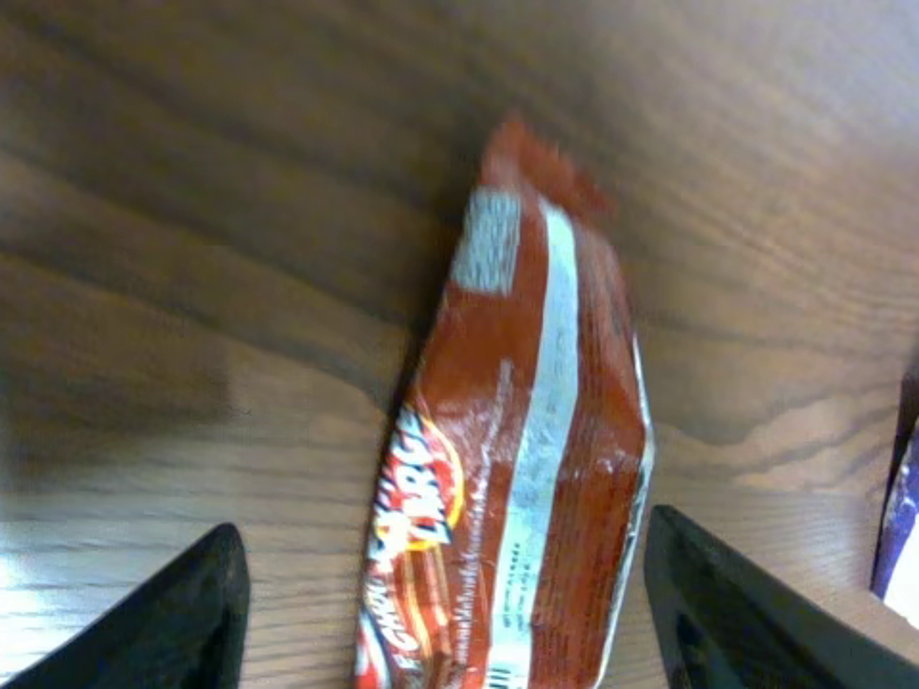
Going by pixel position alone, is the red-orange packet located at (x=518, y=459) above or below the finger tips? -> In the image, the red-orange packet located at (x=518, y=459) is above the finger tips.
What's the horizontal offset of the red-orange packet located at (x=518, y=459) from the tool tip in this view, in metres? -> Maybe 0.02 m to the right.
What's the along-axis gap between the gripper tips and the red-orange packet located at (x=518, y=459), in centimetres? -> 3 cm ahead.
